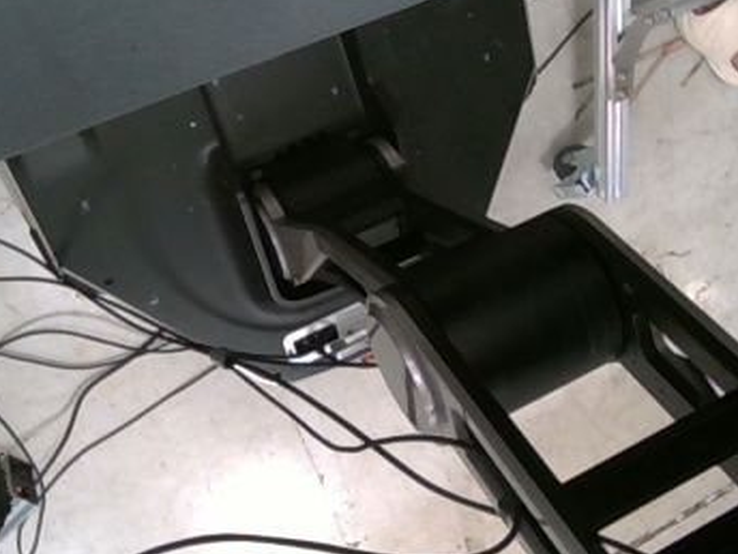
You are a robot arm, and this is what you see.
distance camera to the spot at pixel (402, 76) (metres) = 0.97
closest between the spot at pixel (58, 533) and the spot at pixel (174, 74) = spot at pixel (174, 74)
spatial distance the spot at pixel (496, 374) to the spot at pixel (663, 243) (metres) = 1.31
